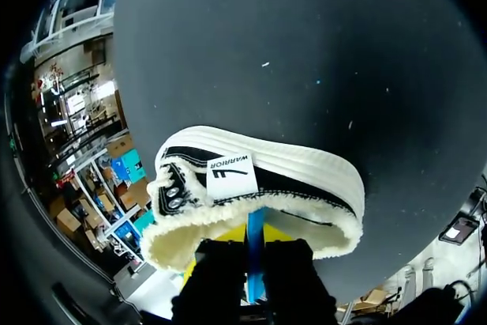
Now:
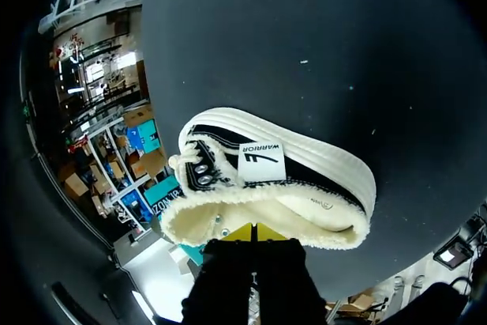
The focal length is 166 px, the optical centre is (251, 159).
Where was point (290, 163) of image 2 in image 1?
[261, 173]
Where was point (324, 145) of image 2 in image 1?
[297, 149]
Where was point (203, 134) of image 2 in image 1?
[174, 156]
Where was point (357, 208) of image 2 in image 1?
[343, 210]
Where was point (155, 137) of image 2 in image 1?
[139, 166]
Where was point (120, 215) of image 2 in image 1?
[116, 248]
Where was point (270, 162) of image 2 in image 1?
[239, 175]
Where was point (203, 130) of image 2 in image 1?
[174, 151]
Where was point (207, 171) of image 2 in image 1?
[178, 193]
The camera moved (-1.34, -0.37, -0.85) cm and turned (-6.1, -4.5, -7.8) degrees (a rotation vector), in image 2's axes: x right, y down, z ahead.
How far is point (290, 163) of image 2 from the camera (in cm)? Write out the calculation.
In image 1: (261, 173)
Lens distortion: small
Without the rotation = (261, 173) rotated by (6.1, 4.5, 7.8) degrees = (273, 157)
Disparity in x = 273 - 290 = -17 px
Pixels from centre = 273 - 251 = 22 px
Depth = (focal length · move right - pixels from centre · move ahead) / disparity = (166 · (-1.34) - 22 · (-0.85)) / (-17) = (-222.44 - (-18.7)) / (-17) = -203.74 / (-17) = 12.0 cm
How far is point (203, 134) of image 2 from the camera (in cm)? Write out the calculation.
In image 1: (174, 156)
Lens distortion: too large to triangulate
Depth ≈ 17.5 cm
